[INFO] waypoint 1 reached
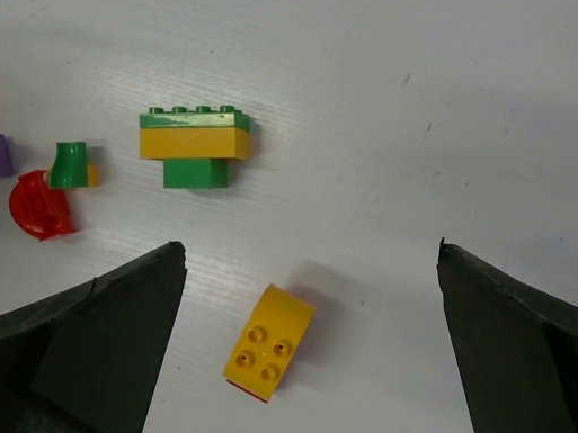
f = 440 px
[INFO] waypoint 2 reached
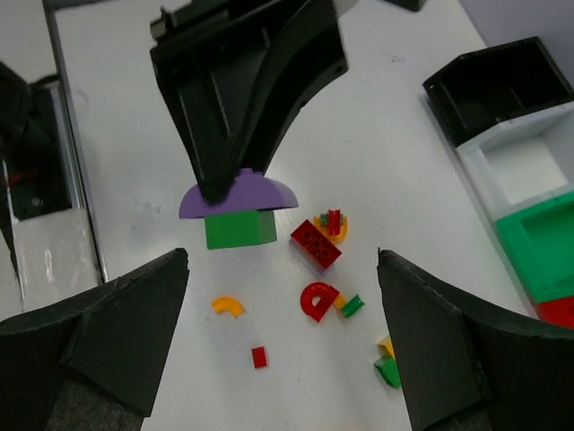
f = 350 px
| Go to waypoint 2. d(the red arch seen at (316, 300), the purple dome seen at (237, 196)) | 30.8 centimeters |
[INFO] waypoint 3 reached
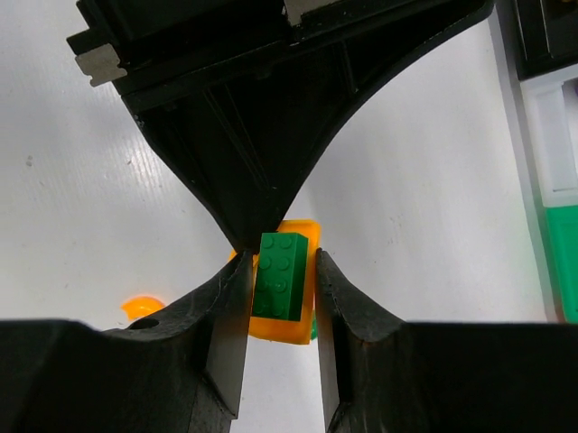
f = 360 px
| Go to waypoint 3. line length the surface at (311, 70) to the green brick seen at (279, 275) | 7.1 centimeters |
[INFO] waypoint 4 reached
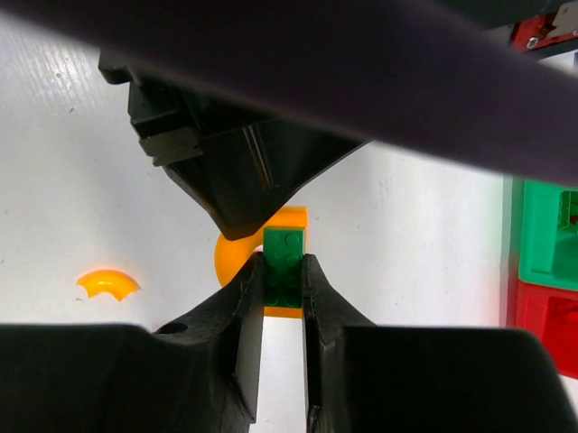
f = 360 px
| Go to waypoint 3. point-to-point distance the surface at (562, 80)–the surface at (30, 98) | 45.6 centimeters |
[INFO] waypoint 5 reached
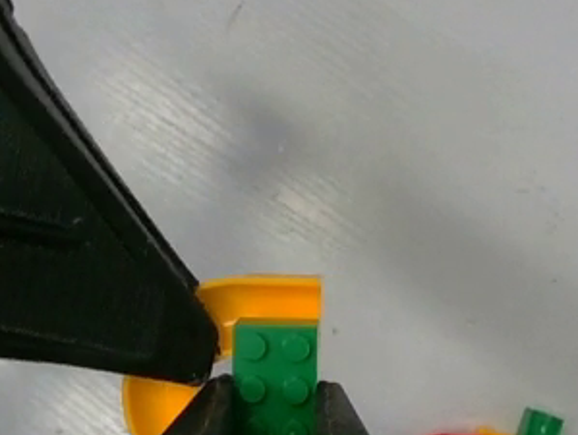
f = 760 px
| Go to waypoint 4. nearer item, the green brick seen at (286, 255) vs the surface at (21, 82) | The green brick seen at (286, 255) |
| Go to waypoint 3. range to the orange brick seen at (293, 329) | 13.3 centimeters |
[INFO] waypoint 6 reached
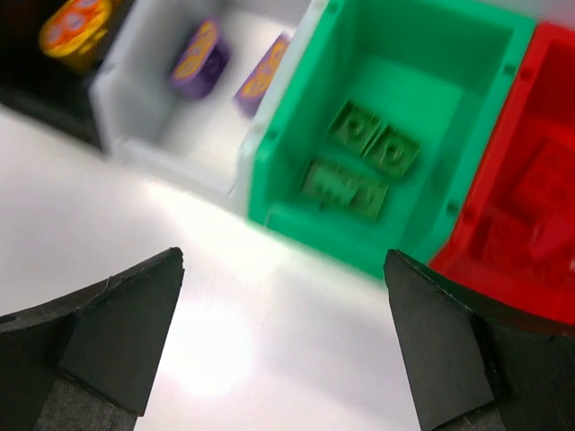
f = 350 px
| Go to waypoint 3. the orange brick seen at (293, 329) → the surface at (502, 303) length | 32.4 centimeters |
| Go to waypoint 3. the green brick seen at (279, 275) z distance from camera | 13.0 centimeters |
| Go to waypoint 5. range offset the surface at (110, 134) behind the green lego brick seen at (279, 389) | 24.3 centimeters |
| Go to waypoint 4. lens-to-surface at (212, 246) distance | 30.1 centimeters |
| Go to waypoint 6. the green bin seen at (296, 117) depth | 22.1 centimeters |
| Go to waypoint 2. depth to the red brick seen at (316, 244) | 45.9 centimeters |
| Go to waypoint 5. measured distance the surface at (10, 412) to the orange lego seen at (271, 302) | 26.2 centimeters |
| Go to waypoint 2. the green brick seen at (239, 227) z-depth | 19.1 centimeters |
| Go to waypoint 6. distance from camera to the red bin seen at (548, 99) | 24.5 centimeters |
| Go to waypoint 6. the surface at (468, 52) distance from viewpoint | 23.8 centimeters |
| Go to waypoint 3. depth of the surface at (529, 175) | 35.7 centimeters |
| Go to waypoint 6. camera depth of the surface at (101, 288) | 9.9 centimeters |
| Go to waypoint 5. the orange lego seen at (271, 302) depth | 15.2 centimeters |
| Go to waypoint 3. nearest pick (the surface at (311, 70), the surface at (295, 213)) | The surface at (311, 70) |
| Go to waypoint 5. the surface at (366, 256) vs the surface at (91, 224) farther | The surface at (366, 256) |
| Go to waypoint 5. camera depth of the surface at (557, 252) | 35.4 centimeters |
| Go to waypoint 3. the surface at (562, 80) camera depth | 30.0 centimeters |
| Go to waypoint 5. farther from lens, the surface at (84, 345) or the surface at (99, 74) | The surface at (99, 74) |
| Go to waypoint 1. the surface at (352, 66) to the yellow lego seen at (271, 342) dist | 18.2 centimeters |
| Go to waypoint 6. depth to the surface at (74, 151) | 31.4 centimeters |
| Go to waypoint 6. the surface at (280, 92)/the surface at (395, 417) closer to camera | The surface at (280, 92) |
